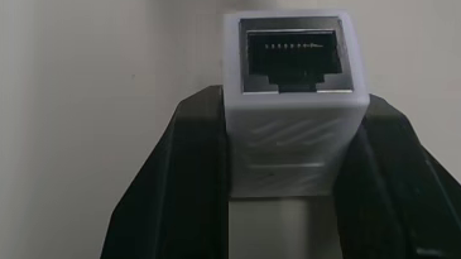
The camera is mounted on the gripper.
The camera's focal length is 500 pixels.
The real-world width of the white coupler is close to two centimetres.
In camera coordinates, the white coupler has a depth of seven centimetres.
